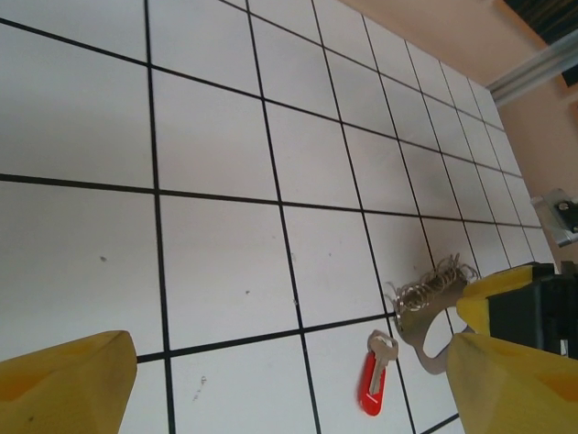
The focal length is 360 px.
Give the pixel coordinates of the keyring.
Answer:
(424, 318)

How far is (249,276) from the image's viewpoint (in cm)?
25.4

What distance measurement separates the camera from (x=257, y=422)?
223 millimetres

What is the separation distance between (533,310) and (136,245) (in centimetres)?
27.8

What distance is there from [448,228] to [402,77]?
224mm

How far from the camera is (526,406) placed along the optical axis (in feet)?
0.215

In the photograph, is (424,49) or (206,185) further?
(424,49)

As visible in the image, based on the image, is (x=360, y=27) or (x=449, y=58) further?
(x=449, y=58)

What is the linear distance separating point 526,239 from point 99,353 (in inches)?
26.41

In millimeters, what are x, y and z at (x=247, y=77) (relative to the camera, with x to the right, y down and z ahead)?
(-37, -124, 322)

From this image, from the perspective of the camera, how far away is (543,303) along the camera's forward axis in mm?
262

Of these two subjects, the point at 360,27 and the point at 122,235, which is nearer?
the point at 122,235

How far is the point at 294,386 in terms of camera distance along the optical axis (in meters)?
0.247

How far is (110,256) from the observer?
204 mm

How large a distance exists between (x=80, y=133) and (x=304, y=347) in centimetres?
20.5

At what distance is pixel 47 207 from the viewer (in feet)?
0.633

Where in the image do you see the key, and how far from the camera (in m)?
(374, 385), 0.282 m

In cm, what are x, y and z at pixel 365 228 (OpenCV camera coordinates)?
(7.4, 1.1, 35.1)

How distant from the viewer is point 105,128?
0.745ft
